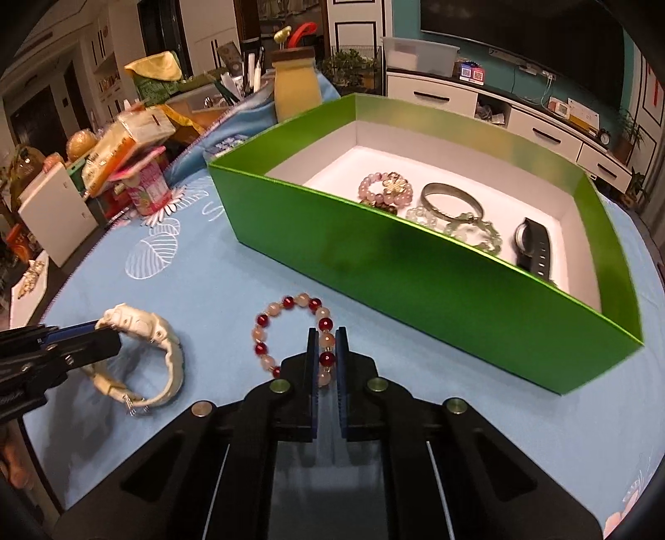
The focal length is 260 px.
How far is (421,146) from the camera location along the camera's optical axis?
25.0 cm

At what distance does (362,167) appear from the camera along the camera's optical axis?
0.861ft

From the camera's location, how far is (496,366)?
122 mm

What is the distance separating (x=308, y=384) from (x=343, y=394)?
0.012 meters

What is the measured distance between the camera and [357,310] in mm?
156

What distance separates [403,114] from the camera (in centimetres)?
23.3

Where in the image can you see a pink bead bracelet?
(384,189)

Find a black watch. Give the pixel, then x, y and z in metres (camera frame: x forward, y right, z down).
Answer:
(534,245), at (0.143, 0.152, -0.019)

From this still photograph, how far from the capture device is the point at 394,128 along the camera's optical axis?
0.253 m

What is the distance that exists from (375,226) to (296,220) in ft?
0.156

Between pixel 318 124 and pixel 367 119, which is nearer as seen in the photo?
pixel 318 124

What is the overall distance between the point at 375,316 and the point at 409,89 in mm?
1715

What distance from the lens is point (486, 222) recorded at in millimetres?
192

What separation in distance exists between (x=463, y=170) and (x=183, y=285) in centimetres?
29.5

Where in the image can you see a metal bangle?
(451,198)

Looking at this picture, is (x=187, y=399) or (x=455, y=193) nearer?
(x=187, y=399)

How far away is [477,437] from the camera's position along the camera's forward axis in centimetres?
5.1

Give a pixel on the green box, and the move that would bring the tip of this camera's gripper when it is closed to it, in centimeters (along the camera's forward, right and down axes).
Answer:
(416,266), offset (-2.2, 3.7, -3.8)

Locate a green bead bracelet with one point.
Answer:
(469, 229)

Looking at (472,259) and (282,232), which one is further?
(282,232)

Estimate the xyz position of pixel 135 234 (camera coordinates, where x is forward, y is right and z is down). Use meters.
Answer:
(0.229, -0.220, -0.042)

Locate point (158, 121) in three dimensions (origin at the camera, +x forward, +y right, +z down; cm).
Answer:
(22.9, -21.6, -19.0)
